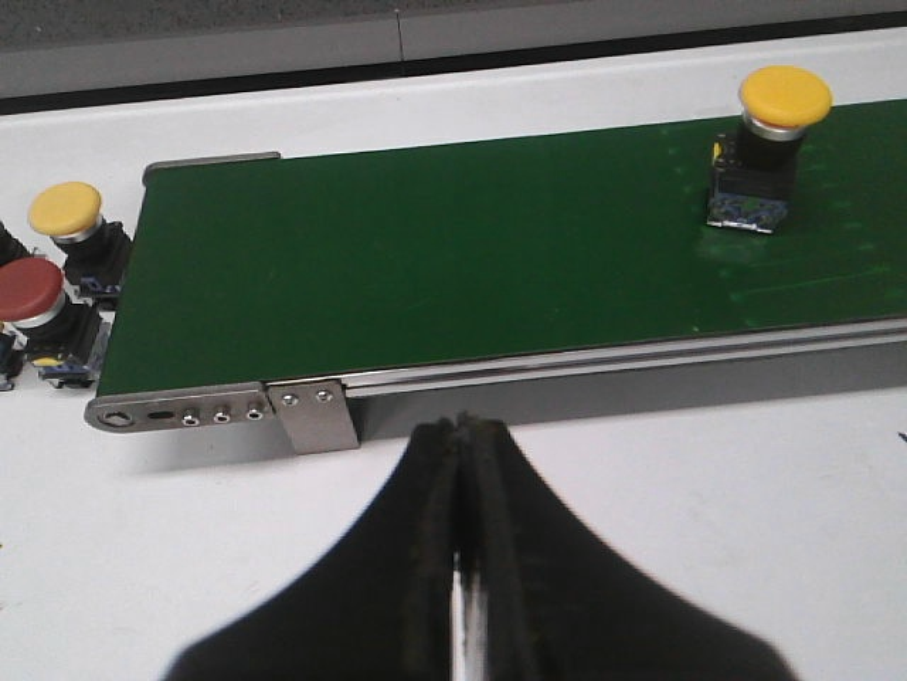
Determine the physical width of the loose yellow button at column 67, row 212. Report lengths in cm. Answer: 3.7cm
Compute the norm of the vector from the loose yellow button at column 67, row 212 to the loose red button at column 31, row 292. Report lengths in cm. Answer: 5.5cm
